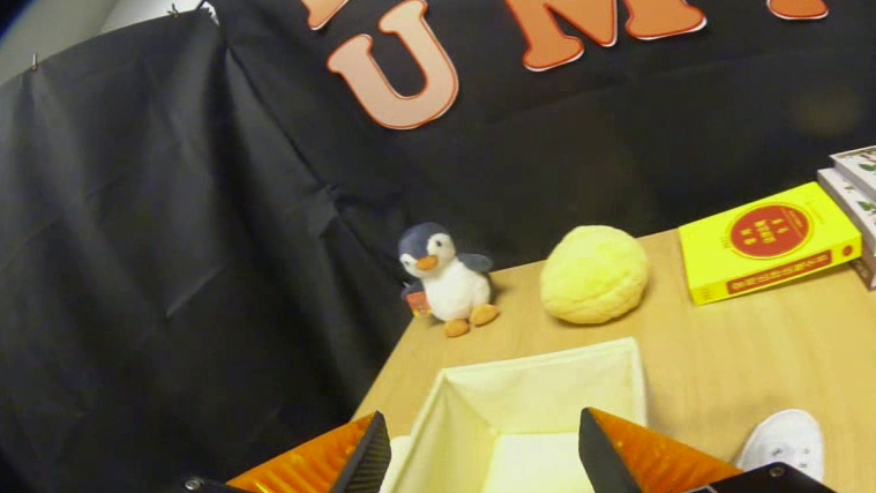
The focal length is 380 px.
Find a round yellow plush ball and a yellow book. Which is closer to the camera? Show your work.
Round yellow plush ball: pixel (597, 269), depth ≈ 50.0 cm
Yellow book: pixel (786, 234), depth ≈ 39.8 cm
Compare the depths: 39.8 < 50.0
Closer: yellow book
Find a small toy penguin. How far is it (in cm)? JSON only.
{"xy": [448, 273], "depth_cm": 68.0}
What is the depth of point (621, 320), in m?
0.528
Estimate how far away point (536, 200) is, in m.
0.832
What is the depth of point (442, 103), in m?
0.753
